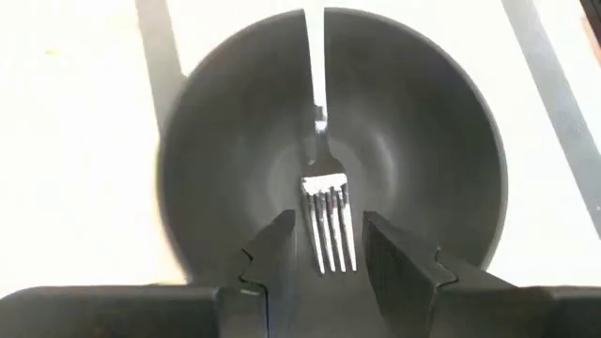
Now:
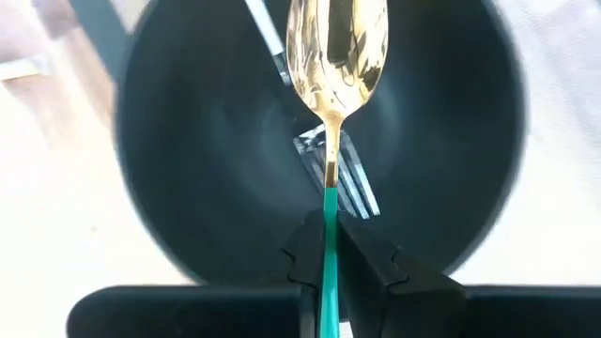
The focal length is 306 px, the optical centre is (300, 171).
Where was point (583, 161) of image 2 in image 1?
[539, 272]
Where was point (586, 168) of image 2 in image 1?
[540, 279]
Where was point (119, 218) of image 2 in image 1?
[108, 209]
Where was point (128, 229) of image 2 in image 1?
[112, 223]
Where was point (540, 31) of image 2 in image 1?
[519, 157]
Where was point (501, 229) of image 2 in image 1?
hidden
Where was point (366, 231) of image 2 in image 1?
on the gripper
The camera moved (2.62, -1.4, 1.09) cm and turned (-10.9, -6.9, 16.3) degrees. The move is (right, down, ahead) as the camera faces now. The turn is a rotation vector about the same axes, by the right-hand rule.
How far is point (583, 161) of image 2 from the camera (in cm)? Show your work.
Match in image 1: (539, 272)
Lens distortion: small
Corrected for the turn = (539, 272) rotated by (10.9, 6.9, -16.3) degrees = (610, 137)
Parallax in x = 610 − 583 = 27 px
Pixels from centre = 610 − 300 = 310 px
Depth = (focal length × move right − pixels from centre × move ahead) ÷ parallax = (306 × 2.62 − 310 × 1.09) ÷ 27 = (801.72 − 337.9) ÷ 27 = 463.82 ÷ 27 = 17.2 cm
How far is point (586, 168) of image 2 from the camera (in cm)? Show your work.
Match in image 1: (540, 279)
Lens distortion: small
Corrected for the turn = (540, 279) rotated by (10.9, 6.9, -16.3) degrees = (612, 144)
Parallax in x = 612 − 586 = 26 px
Pixels from centre = 612 − 300 = 312 px
Depth = (focal length × move right − pixels from centre × move ahead) ÷ parallax = (306 × 2.62 − 312 × 1.09) ÷ 26 = (801.72 − 340.08) ÷ 26 = 461.64 ÷ 26 = 17.8 cm
